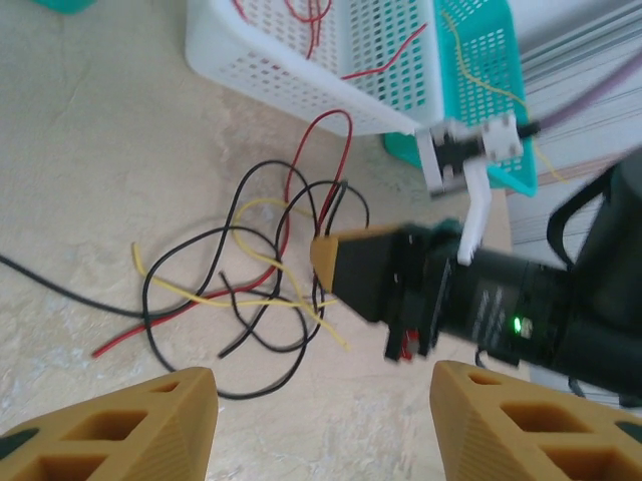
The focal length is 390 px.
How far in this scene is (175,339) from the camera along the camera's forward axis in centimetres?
27.5

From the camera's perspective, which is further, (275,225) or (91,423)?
(275,225)

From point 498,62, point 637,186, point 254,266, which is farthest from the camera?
point 498,62

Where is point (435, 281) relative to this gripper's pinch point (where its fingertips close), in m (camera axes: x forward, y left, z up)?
(0.098, -0.057, 0.013)

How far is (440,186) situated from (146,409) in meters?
0.18

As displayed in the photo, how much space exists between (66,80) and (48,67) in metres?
0.01

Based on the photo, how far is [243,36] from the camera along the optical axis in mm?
230

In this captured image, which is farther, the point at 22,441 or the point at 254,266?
the point at 254,266

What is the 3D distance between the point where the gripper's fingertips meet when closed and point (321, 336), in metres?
0.28

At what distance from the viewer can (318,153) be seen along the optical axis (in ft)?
1.35

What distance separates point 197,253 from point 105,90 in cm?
13.1

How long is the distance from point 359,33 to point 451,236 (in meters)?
0.33

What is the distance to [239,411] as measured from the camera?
29.9cm

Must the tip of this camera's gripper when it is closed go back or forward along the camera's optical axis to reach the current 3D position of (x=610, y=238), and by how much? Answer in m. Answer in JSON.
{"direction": "forward", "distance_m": 0.058}

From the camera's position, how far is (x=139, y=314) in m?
0.26

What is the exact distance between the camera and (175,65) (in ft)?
1.03

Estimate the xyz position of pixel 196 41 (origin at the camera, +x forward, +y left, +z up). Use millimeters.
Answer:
(286, 89, 145)

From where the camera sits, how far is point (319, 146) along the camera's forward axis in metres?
0.41

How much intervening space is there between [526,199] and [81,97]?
0.80 metres

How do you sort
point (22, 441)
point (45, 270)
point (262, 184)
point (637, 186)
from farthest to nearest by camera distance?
point (262, 184), point (45, 270), point (637, 186), point (22, 441)

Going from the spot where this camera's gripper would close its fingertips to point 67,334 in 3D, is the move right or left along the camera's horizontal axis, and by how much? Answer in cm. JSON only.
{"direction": "left", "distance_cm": 15.0}

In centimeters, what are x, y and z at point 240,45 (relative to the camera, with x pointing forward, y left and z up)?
(25.4, 5.0, 12.6)

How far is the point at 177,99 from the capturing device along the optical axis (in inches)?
12.18

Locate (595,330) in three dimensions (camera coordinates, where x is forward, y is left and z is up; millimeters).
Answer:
(182, -131, -43)

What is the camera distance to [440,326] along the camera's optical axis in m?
0.21

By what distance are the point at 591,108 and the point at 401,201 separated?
51.2 cm
